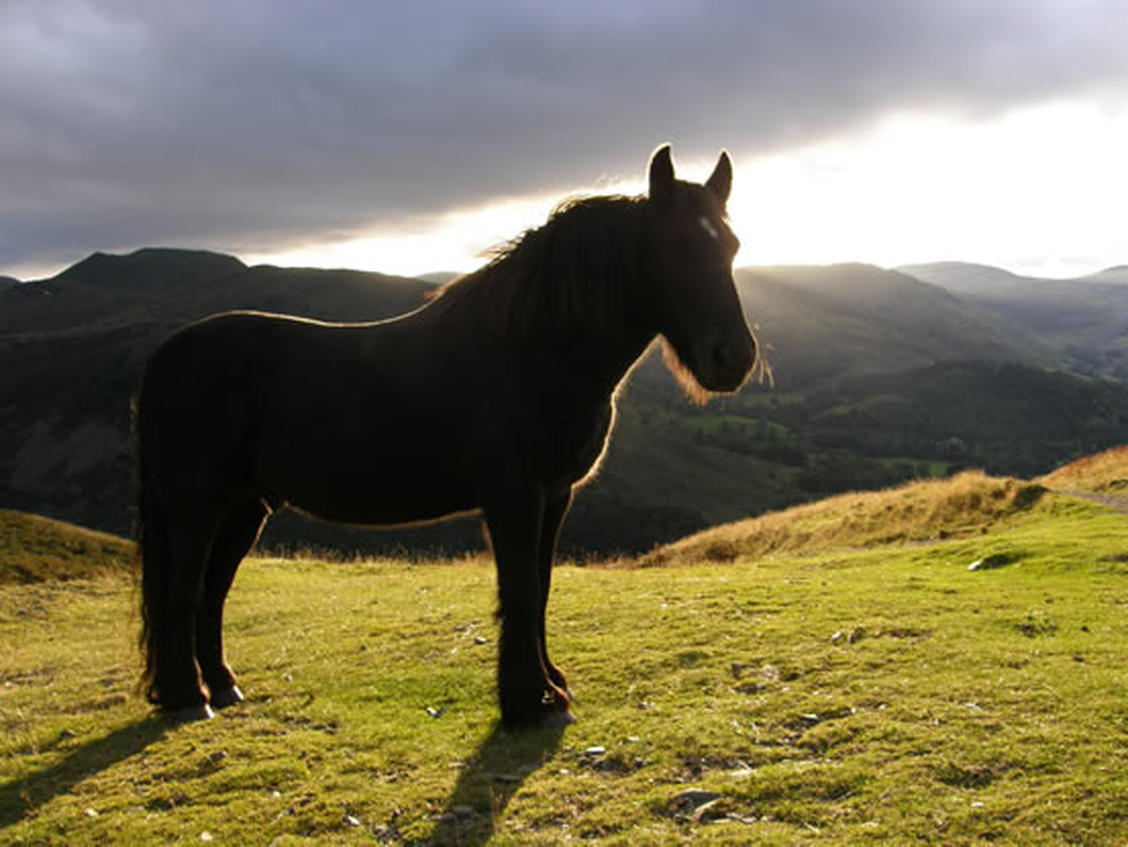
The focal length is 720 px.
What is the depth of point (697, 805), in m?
4.11
